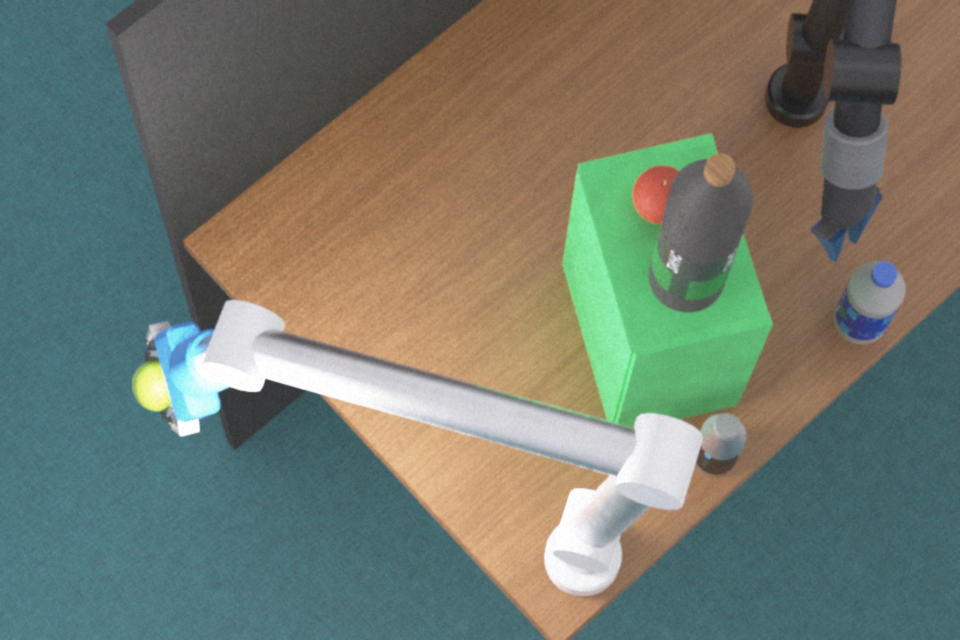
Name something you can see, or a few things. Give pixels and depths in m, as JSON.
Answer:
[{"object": "bottle", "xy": [700, 233], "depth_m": 2.314}]

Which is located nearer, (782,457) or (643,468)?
(643,468)

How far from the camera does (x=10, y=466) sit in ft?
12.22

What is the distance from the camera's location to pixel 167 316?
12.542 feet

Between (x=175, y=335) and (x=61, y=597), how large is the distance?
1.25 metres

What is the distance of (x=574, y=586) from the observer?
269.5 cm

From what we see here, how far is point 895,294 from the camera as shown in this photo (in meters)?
2.73

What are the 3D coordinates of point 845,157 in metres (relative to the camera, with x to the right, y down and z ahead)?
(0.387, -0.172, 2.351)

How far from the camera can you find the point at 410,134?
2.93 metres

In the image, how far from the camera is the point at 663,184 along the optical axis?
2.52 metres

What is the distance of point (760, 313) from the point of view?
253.4cm

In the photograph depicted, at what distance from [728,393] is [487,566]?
367 mm

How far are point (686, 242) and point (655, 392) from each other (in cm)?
36.0

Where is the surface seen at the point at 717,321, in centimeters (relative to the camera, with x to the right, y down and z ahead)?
(27.0, 0.2, 253.0)

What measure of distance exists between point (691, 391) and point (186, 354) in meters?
0.63

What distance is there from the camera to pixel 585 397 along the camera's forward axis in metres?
2.81

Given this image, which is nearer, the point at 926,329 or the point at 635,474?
the point at 635,474

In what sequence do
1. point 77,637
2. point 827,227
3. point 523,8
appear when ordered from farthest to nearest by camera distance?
point 77,637 → point 523,8 → point 827,227
